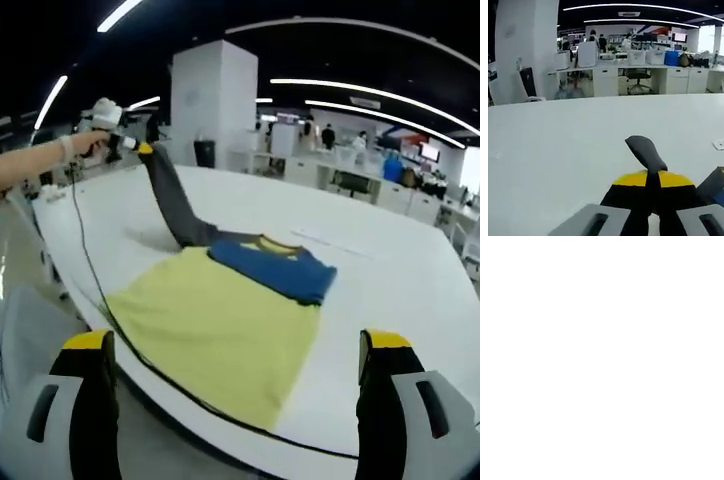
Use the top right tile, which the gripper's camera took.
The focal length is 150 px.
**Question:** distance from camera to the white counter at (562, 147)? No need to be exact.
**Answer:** Close to 56 centimetres.

